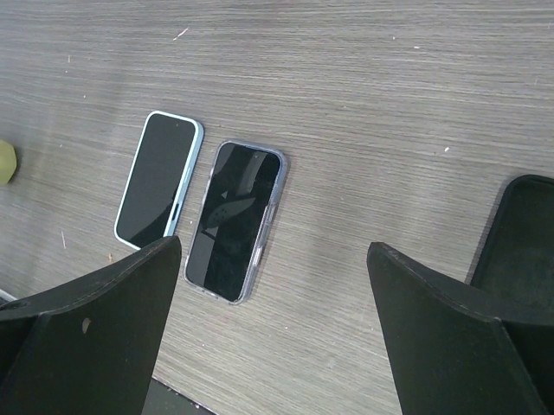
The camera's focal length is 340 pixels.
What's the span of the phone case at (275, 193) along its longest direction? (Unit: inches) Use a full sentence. Measured end to end, the phone case at (275, 193) is approximately 5.9in.
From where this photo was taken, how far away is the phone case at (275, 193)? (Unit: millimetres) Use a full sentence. The phone case at (275, 193) is at a depth of 310mm.
